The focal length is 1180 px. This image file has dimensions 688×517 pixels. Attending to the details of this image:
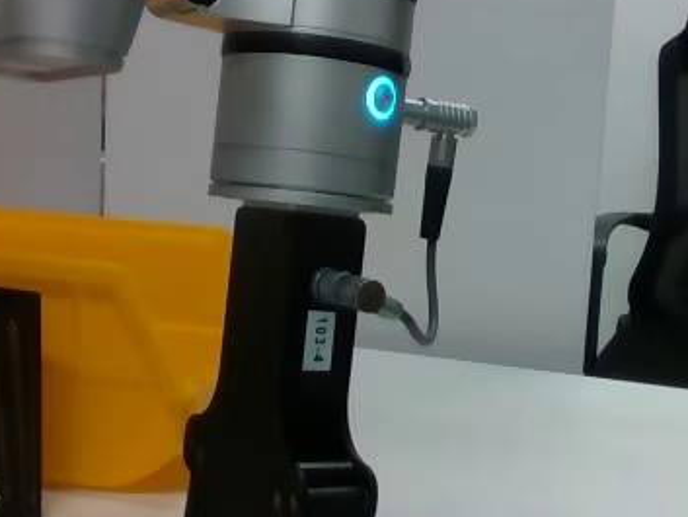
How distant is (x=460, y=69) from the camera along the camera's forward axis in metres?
0.890

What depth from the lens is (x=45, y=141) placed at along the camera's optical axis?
893 mm

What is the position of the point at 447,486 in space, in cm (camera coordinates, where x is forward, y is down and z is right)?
(62.5, 12.1, 5.4)

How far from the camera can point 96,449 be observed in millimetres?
594

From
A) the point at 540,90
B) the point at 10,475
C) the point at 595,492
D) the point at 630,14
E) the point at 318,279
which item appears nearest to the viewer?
the point at 318,279

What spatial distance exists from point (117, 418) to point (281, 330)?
0.937 feet

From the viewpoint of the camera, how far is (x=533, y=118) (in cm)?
88.6

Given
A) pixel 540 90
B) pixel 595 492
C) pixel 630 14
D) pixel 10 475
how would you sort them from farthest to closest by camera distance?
pixel 630 14 → pixel 540 90 → pixel 595 492 → pixel 10 475

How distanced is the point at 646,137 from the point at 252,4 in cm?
226.3

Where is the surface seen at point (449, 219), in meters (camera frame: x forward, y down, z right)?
(0.912, -0.030, 0.081)

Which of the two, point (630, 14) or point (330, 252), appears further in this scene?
point (630, 14)

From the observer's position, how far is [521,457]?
2.212ft

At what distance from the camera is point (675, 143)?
90.36 inches

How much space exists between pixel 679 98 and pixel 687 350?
1.639ft

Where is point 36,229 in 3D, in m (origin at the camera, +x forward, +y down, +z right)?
(0.720, -0.017, -0.183)

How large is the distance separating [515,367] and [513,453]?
24.5cm

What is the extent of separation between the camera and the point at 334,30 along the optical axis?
317 mm

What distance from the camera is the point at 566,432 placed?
72.1 cm

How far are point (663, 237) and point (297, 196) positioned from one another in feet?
6.817

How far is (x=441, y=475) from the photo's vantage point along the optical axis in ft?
2.105

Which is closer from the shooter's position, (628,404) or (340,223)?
(340,223)

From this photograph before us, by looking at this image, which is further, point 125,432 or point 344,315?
point 125,432

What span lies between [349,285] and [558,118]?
0.592 metres
